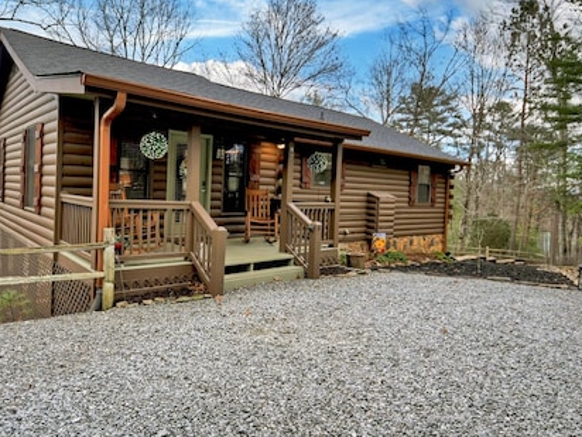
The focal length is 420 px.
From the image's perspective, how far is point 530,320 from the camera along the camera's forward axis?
601cm

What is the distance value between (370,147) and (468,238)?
1104cm

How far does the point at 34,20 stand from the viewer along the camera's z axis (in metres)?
11.6

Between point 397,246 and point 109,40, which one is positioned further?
point 109,40

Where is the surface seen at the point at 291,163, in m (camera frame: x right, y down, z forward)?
(-0.03, -1.01, 7.60)

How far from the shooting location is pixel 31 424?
2.42 meters

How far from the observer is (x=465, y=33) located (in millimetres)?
19945

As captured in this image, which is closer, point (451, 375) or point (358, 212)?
point (451, 375)

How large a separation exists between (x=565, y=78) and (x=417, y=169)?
14.2ft

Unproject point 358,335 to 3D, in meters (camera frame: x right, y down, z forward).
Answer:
(0.69, 1.26, 4.69)

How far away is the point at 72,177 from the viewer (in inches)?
235

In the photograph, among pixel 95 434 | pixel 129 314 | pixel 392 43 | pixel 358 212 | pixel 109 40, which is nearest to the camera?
pixel 95 434

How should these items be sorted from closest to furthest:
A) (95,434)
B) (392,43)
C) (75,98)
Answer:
(95,434) → (75,98) → (392,43)

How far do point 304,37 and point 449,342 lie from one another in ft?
60.2

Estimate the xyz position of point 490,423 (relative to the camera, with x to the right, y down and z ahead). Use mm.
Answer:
(1326, 1390, 3111)

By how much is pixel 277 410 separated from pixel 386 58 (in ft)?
72.4

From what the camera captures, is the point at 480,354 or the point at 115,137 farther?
the point at 115,137

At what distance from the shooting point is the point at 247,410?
9.44ft

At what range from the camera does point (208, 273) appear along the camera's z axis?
5801 mm

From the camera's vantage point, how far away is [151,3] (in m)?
18.0

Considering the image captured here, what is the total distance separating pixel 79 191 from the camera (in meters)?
6.13

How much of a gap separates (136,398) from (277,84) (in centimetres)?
1923

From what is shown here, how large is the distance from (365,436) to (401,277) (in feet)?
20.2
